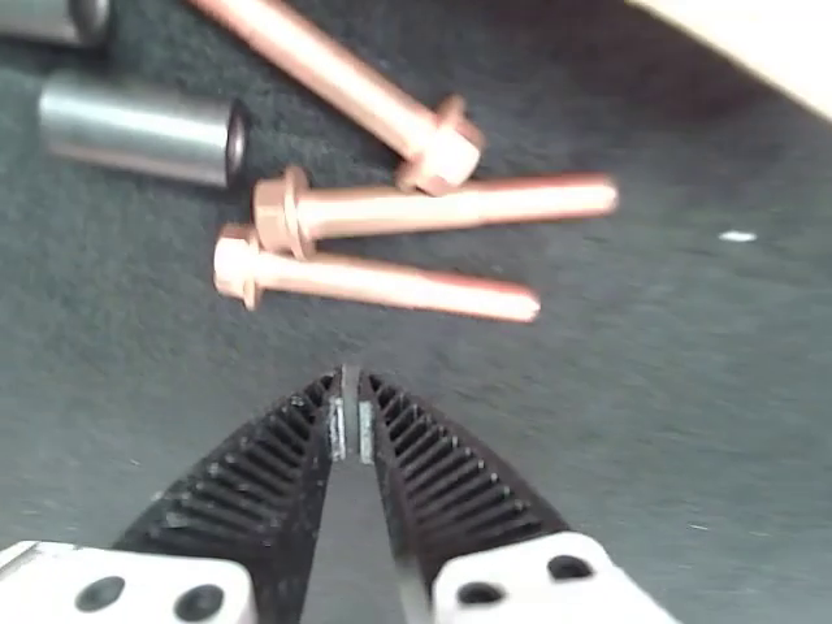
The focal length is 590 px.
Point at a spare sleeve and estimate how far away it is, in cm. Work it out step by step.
Position in the image: (135, 128)
Edges: (38, 106), (244, 148)
Size in the image = √((244 − 38)² + (148 − 106)²) = 210 px
Physical size ≈ 4.3 cm
Depth = focal length × physical size ÷ size in the image = 590 × 4.3 ÷ 210 = 12.1 cm
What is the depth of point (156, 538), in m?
0.082
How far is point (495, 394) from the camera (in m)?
0.168
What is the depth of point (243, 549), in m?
0.081
